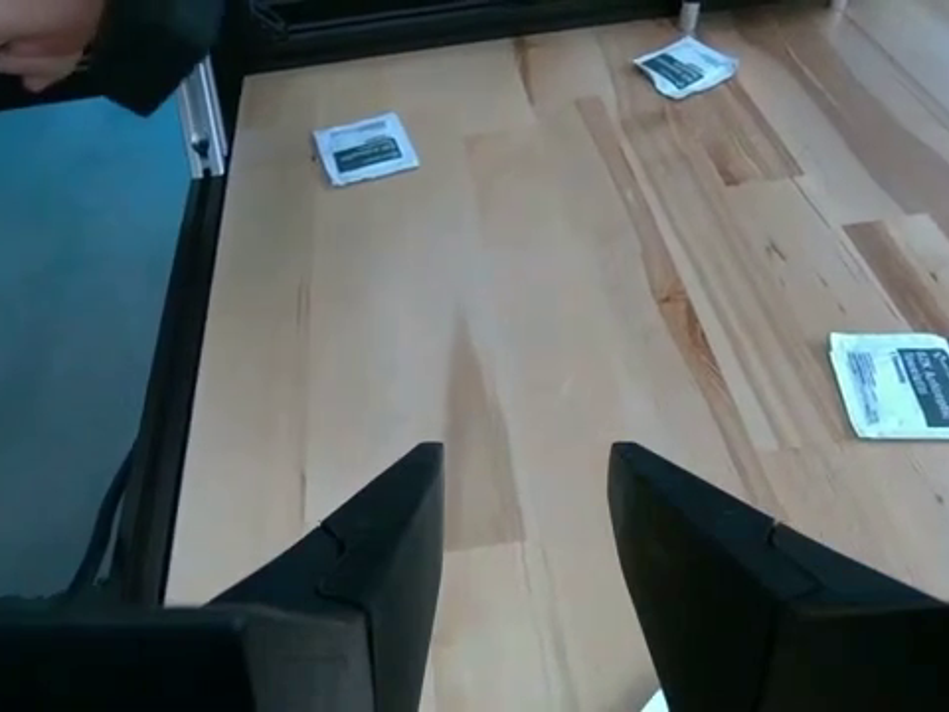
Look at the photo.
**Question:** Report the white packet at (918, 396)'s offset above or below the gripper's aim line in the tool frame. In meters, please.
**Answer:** Down 0.048 meters.

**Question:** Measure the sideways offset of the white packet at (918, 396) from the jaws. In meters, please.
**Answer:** Right 0.166 meters.

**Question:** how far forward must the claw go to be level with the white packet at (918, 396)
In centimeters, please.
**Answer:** Roughly 13.6 centimeters.

